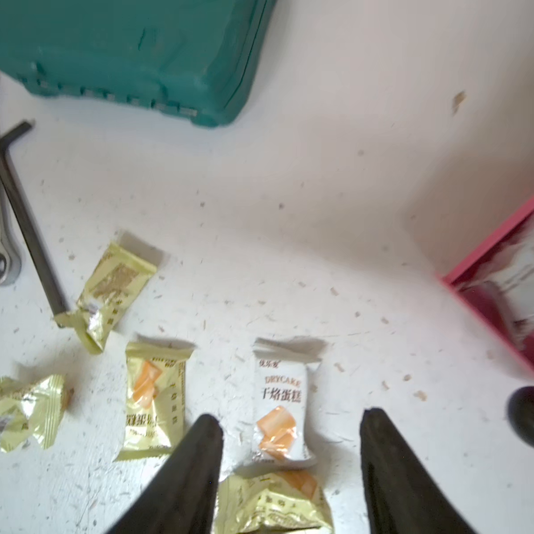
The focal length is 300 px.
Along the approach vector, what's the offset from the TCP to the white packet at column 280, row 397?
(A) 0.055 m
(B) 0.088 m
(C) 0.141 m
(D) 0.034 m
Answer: B
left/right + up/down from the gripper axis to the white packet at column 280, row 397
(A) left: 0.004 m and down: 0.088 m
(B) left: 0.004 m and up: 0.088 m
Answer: A
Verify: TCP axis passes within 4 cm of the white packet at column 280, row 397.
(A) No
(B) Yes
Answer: A
